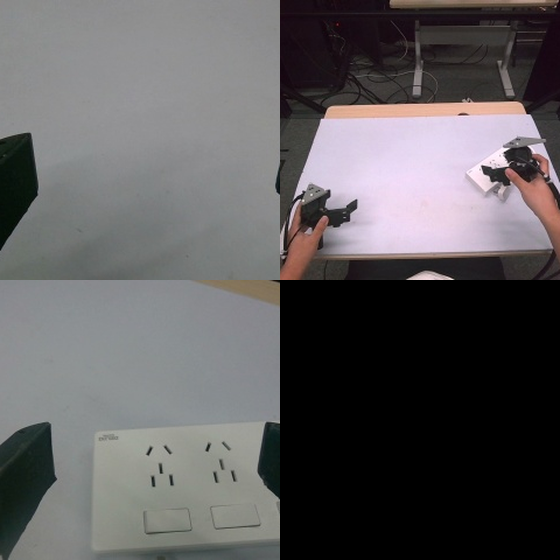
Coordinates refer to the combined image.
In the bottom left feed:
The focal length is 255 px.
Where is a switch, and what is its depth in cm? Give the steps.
Position in the image: (167, 520)
Edges: (143, 522), (189, 519)
Size in pixels = √((189 - 143)² + (522 - 519)²) = 46 px
True size ≈ 2.9 cm
Depth = focal length × true size / size in pixels = 255 × 2.9 / 46 = 16.1 cm
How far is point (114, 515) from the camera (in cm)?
16.5
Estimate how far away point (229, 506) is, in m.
0.165
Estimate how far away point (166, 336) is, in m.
0.294
